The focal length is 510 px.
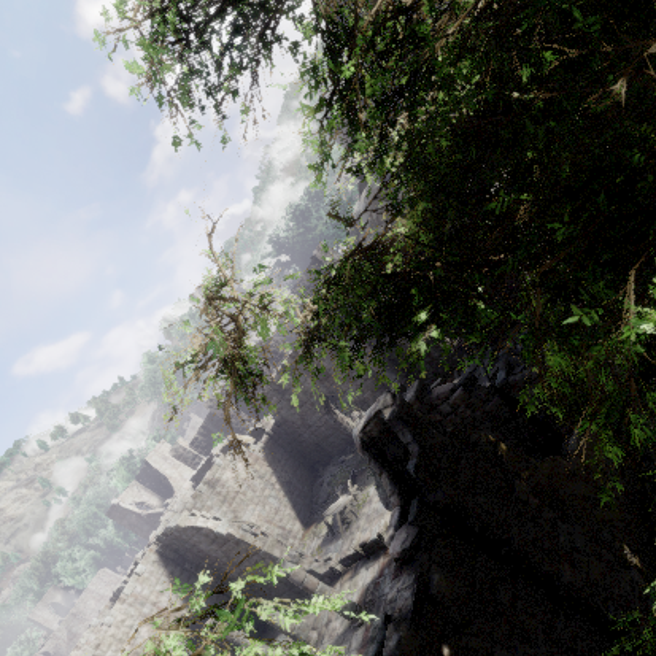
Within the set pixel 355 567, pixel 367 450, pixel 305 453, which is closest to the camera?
pixel 367 450

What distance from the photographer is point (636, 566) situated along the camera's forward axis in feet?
29.7

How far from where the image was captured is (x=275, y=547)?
21.1 meters

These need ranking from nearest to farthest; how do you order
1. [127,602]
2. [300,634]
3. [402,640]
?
1. [402,640]
2. [300,634]
3. [127,602]

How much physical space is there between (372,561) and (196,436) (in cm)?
2492

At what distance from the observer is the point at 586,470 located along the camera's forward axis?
33.7 ft

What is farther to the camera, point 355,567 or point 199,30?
point 355,567

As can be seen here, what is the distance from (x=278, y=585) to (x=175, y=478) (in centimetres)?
2589

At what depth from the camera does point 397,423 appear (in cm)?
793

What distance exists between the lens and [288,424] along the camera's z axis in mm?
30493

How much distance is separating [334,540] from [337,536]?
27 cm

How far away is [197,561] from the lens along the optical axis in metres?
23.4

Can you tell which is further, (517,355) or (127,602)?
(127,602)

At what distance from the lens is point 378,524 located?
1844 centimetres

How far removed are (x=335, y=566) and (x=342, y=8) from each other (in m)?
20.4

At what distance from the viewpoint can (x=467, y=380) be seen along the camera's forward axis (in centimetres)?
1367

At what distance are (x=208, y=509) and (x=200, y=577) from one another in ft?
86.0

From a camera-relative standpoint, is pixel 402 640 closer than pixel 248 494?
Yes

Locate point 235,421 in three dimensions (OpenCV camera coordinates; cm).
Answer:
(-722, 762, 3952)

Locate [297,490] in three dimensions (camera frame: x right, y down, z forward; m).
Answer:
(-1.84, 10.03, 29.95)

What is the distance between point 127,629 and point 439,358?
18.7 meters

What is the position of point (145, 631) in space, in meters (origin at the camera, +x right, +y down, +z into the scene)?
(-8.09, 13.48, 21.06)

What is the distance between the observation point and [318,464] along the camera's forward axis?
1237 inches
